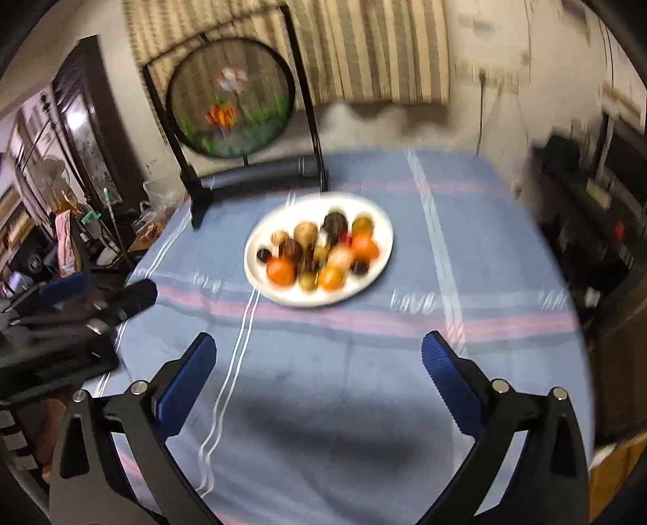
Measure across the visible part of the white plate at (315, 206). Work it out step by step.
True size: about 25.7 cm
Edges: (243, 263), (392, 236)
Apparent size = sqrt((392 - 243)^2 + (263 - 236)^2) = 151 px
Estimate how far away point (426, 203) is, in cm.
46.4
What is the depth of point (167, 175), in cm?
102.8
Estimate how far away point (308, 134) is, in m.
1.096
